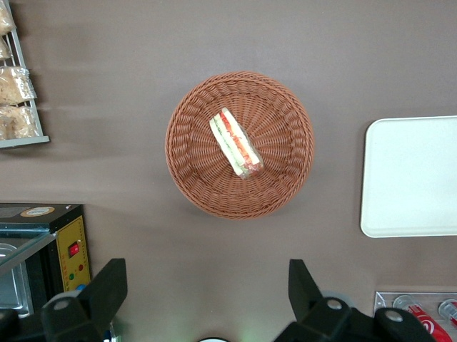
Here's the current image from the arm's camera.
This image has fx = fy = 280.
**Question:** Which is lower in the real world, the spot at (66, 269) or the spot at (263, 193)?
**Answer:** The spot at (263, 193).

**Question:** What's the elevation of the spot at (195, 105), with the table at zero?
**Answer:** 3 centimeters.

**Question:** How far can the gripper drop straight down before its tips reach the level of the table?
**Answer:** 45 centimeters.

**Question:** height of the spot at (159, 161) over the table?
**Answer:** 0 centimeters.

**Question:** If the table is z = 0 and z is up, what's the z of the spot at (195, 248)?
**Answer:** 0 centimeters.

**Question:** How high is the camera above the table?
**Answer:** 60 centimeters.

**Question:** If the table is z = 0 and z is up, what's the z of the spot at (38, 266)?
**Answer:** 14 centimeters.

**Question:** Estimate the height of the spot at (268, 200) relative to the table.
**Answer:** 4 centimeters.

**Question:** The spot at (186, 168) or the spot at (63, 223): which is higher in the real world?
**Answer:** The spot at (63, 223).

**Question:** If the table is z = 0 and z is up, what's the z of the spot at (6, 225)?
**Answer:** 12 centimeters.

